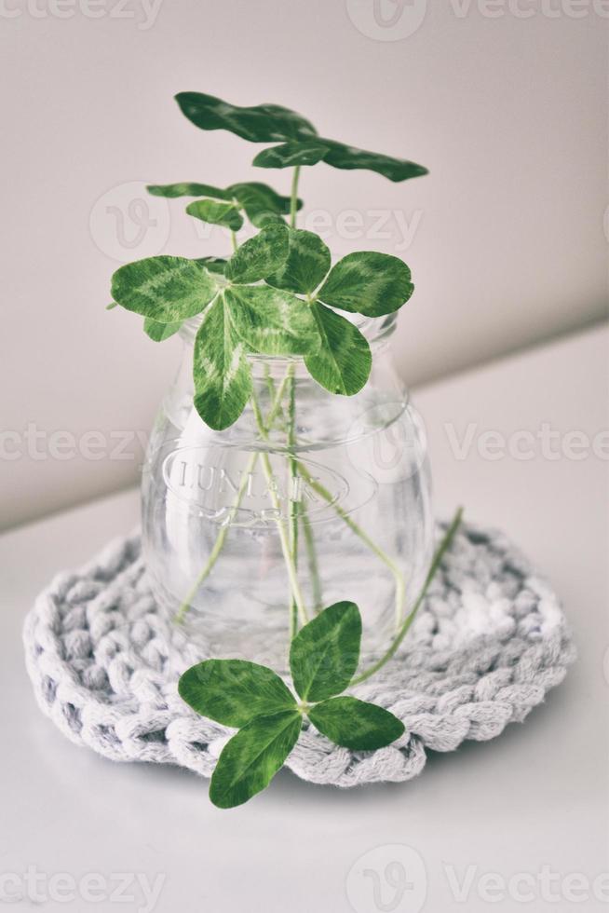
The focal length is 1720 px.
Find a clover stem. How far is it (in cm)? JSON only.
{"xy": [293, 484], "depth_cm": 40.2}
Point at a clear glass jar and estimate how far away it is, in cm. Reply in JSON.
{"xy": [288, 508], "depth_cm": 40.4}
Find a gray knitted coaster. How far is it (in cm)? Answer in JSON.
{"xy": [423, 686], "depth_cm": 41.7}
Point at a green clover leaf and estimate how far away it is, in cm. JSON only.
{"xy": [280, 706], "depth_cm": 37.9}
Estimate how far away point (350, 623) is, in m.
0.38
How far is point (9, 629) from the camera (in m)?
0.46
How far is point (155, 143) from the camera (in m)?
0.51
